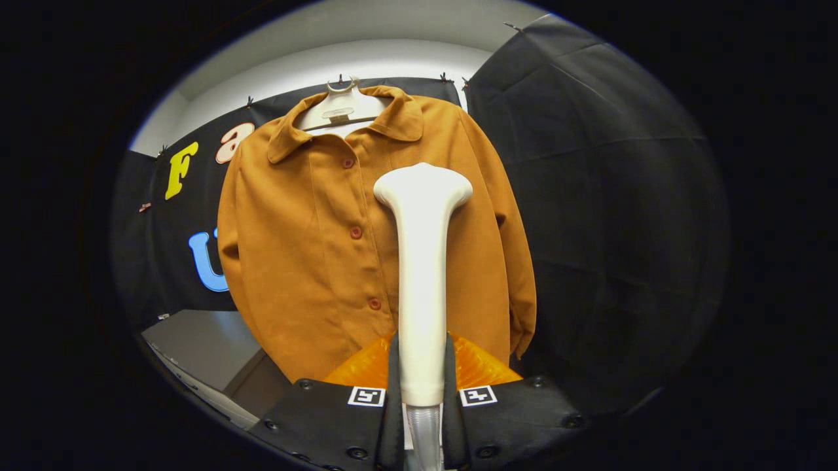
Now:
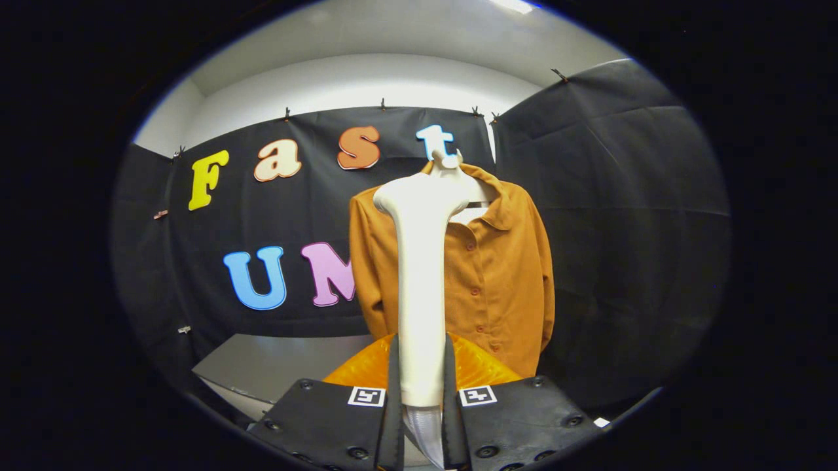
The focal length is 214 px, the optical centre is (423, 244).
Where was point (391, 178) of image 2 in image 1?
hidden
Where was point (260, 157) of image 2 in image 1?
[222, 142]
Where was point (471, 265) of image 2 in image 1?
[345, 194]
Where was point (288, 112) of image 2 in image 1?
[250, 100]
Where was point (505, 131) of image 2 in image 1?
[476, 91]
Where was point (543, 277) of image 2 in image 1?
[497, 222]
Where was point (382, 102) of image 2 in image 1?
[340, 77]
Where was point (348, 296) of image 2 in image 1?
hidden
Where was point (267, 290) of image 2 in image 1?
[223, 271]
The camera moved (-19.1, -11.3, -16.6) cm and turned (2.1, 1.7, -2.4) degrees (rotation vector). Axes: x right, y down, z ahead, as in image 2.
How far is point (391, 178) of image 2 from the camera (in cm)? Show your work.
In image 1: hidden, so can't triangulate
Estimated depth: about 94.0 cm
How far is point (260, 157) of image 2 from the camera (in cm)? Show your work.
In image 1: (222, 142)
Lens distortion: too large to triangulate
Estimated depth: about 69.7 cm
